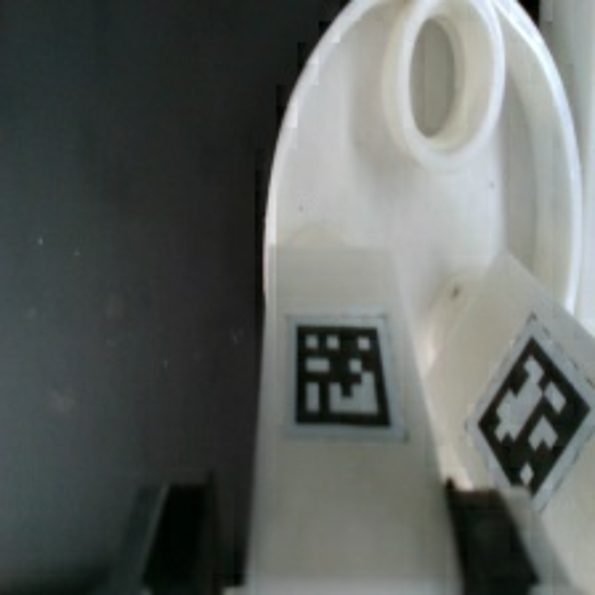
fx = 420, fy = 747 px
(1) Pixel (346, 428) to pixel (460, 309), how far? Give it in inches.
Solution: 3.0 inches
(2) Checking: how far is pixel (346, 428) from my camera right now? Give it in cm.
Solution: 7.8 centimetres
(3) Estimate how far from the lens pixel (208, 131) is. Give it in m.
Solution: 0.154 metres
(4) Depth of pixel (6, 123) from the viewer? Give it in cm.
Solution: 15.1 centimetres
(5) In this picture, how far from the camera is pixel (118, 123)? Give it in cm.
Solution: 15.3 centimetres
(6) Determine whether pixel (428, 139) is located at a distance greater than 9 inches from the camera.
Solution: No
